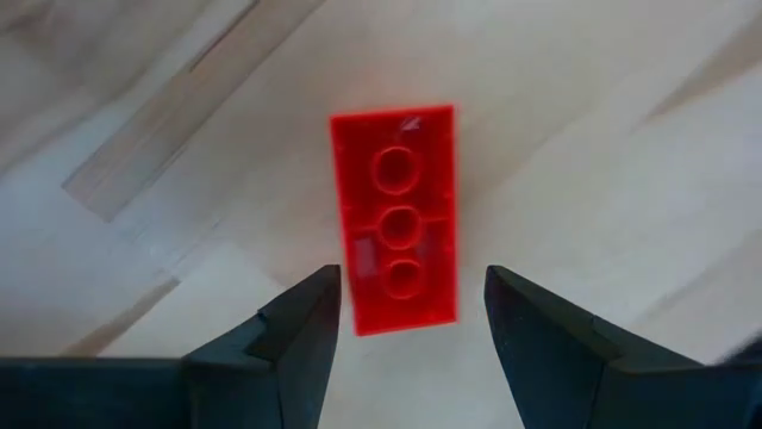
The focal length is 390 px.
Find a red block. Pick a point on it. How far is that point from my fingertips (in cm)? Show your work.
Where the fingertips would meet: at (419, 285), depth ≈ 11.0 cm
Red block: at (393, 144), depth ≈ 10.9 cm
Forward = object depth - fingertip depth = 10.9 - 11.0 = -0.1 cm
Right of the fingertips ≈ -0.7 cm
Down from the fingertips ≈ -4.0 cm
Distance = √(forward² + right² + down²) = √((-0.1)² + (-0.7)² + (-4.0)²) = 4.1 cm
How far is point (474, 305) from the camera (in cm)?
15.6
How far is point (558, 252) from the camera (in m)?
0.152
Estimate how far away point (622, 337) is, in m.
0.067
